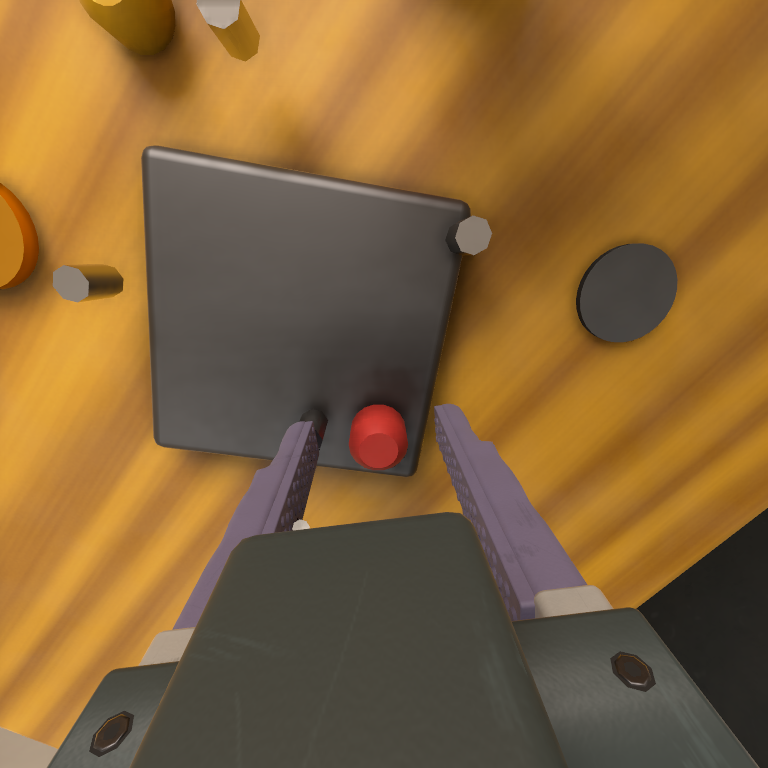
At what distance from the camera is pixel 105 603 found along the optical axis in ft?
0.812

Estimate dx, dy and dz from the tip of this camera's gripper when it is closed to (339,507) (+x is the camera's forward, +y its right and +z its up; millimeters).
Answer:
(60, -23, -54)

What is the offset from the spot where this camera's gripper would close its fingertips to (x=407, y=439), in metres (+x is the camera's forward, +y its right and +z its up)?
(0.026, 0.016, -0.008)

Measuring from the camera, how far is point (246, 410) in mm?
186

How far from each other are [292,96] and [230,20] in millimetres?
42

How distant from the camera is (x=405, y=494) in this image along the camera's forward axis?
0.739 ft

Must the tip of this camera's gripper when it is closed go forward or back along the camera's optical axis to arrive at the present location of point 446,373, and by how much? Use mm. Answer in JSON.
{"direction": "forward", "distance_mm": 34}

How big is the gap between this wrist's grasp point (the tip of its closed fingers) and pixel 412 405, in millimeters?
29

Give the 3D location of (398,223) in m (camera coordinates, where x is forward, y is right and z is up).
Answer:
(0.160, 0.006, 0.069)

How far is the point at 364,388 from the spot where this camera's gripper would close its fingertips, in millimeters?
25

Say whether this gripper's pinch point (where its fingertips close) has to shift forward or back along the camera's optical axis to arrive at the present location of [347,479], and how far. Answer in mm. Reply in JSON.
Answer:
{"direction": "forward", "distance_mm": 54}

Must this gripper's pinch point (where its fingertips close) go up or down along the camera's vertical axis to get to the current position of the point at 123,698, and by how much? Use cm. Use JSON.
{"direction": "down", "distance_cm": 2.3}

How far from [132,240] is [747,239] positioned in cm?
29.6

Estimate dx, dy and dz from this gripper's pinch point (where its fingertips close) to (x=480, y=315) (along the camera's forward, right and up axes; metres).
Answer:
(0.024, 0.053, 0.056)

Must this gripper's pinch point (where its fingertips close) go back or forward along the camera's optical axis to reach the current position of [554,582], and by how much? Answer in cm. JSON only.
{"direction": "back", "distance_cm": 9.5}

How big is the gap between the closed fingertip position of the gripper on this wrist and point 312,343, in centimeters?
5.0

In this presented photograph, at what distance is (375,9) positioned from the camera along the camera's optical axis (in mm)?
151

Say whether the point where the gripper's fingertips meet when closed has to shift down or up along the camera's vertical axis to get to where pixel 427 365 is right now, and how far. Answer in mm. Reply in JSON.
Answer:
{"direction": "up", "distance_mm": 30}

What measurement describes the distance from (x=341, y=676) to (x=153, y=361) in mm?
185

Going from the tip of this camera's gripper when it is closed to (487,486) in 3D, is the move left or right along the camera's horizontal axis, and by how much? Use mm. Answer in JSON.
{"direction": "right", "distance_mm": 32}
